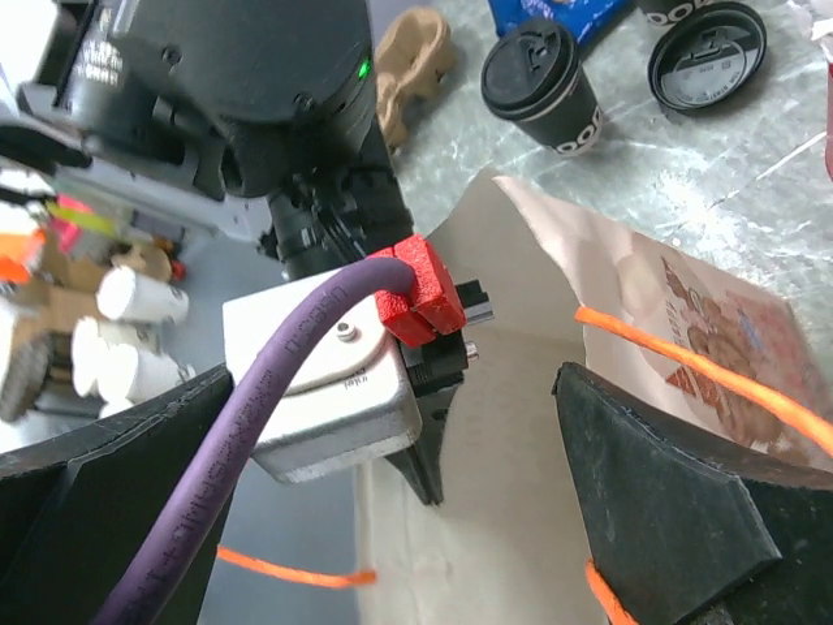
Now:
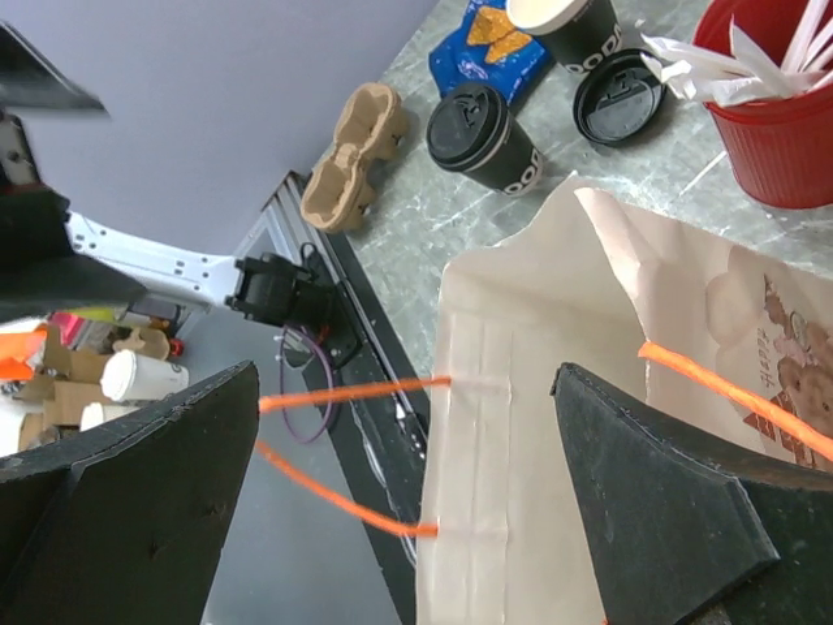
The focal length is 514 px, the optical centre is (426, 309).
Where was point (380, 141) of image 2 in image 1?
[422, 75]
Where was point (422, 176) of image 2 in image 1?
[463, 121]
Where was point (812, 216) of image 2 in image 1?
out of view
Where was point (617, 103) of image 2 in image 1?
[701, 65]
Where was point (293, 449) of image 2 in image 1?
hidden
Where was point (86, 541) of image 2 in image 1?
on the gripper
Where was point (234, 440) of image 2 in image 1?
on the gripper
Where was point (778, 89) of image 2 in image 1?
out of view
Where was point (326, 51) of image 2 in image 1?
out of view
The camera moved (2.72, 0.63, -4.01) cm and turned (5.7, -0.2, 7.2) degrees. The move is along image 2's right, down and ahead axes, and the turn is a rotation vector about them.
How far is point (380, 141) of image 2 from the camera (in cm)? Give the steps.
Same point in image 1: (422, 75)
Lens distortion: small
Without the rotation = (422, 75) rotated by (-5.7, 0.2, -7.2) degrees = (399, 136)
Parallax in x = 399 - 380 = 19 px
Pixels from centre = 399 - 426 = -27 px
Depth = (focal length × move right - pixels from centre × move ahead) / parallax = (514 × 2.72 - (-27) × (-4.01)) / 19 = (1398.08 - 108.27) / 19 = 1289.81 / 19 = 67.9 cm
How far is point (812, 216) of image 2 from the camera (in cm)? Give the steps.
Same point in image 1: out of view, so can't triangulate
Depth by eye ≈ 39.0 cm
